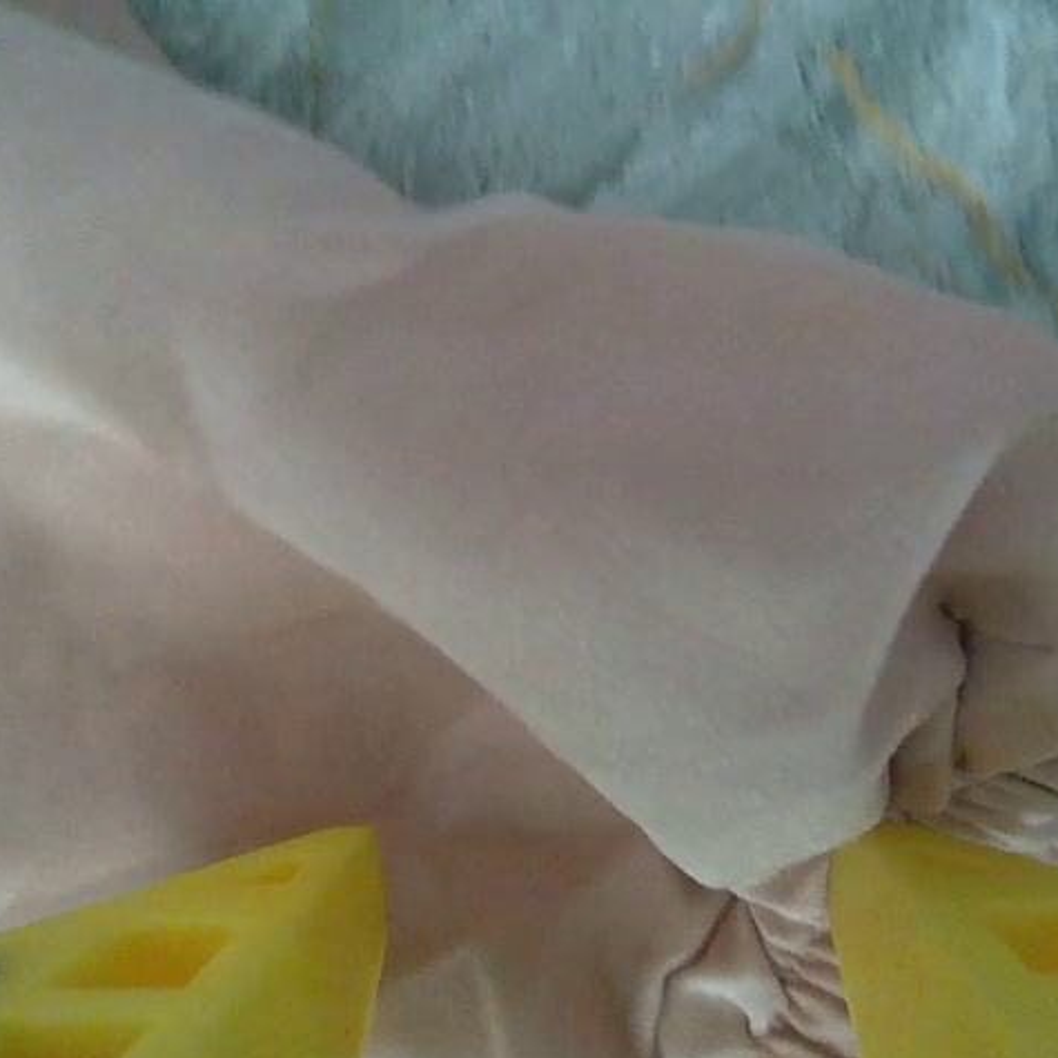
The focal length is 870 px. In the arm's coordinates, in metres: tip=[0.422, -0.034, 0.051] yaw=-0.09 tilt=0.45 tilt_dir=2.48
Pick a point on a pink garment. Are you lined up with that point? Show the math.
Pink garment: pixel (602, 555)
Going straight down, the gripper lands at: (628, 834)
Offset right in the picture ≈ 0.006 m (measured in the arm's xy plane; from this camera angle, the point appears left of the landing spot)
Offset up in the picture ≈ 0.038 m
Picture right, in the arm's axes = (cos(yaw), sin(yaw)) = (cos(-0.09), sin(-0.09)) = (0.996, -0.090)
Picture up, in the arm's axes = (-sin(yaw), cos(yaw)) = (0.090, 0.996)
Move = offset right × picture right + offset up × picture up = 0.006 × (0.996, -0.090) + 0.038 × (0.090, 0.996) = (0.009, 0.037) m
Target = tip + move = (0.422, -0.034) + (0.009, 0.037) = (0.431, 0.003) m
Distance to move = √(0.009² + 0.037²) = 0.038 m
Lined up (within 0.02 m)? 0.038 ≥ 0.02, so no
